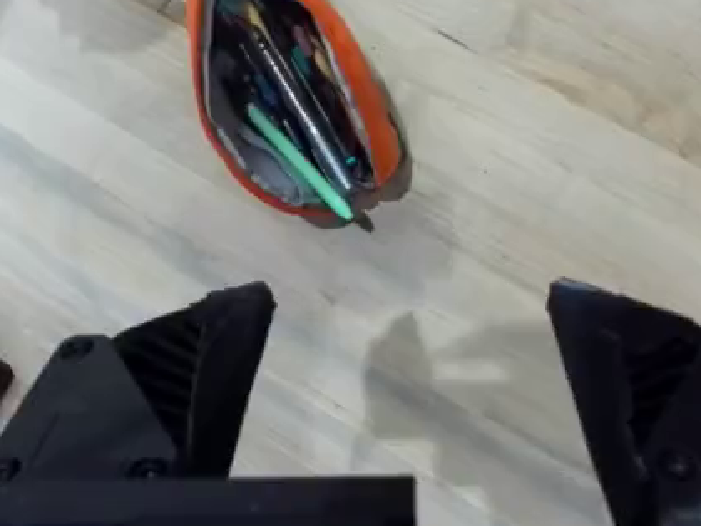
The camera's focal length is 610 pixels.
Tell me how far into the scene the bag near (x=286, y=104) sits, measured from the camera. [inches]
It's roughly 16 inches from the lens.

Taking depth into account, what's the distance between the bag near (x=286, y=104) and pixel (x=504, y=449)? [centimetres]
That's roughly 28 centimetres.

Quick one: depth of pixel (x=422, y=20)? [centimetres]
Looks like 45 centimetres.

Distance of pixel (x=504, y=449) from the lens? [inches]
Roughly 16 inches.

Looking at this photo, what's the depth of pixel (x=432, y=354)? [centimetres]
The depth is 43 centimetres.

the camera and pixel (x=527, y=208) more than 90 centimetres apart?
No.

